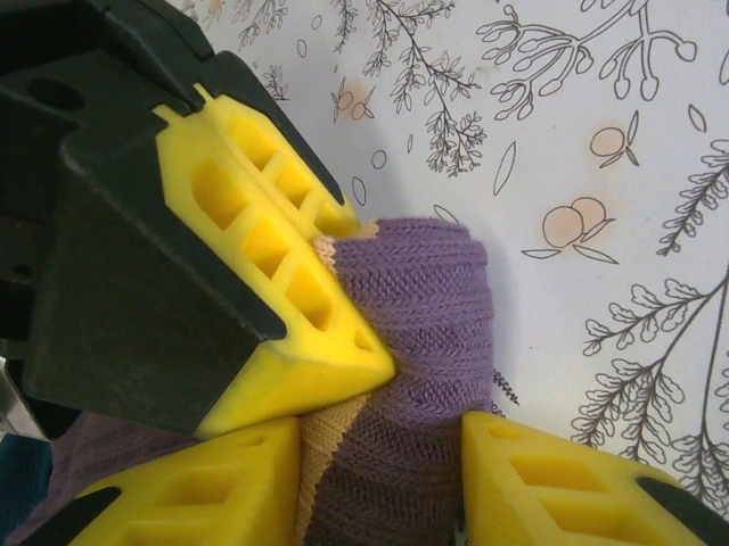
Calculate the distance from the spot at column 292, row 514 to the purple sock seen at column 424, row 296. 52 millimetres
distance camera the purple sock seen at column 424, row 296 86 millimetres
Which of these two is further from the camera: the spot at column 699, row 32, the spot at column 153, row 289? the spot at column 699, row 32
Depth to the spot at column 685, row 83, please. 89 millimetres
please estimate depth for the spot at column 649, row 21 97 millimetres
